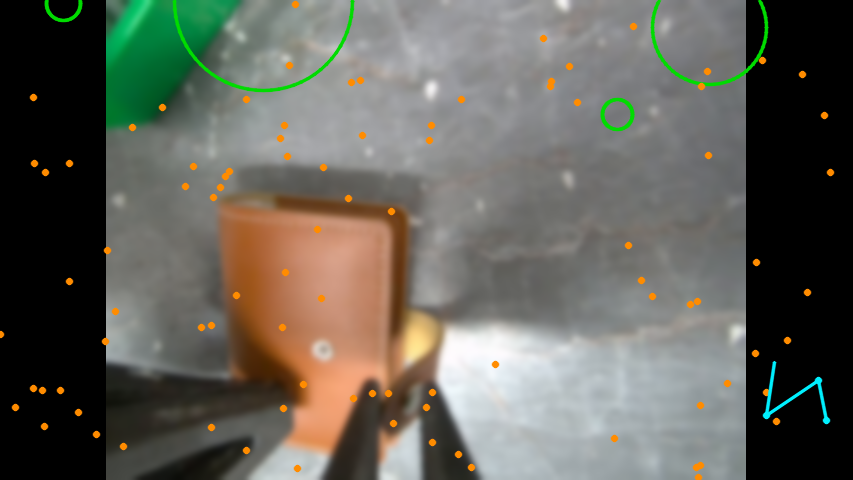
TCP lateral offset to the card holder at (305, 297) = 3 cm left.
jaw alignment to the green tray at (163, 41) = 8 cm left, 9 cm up.
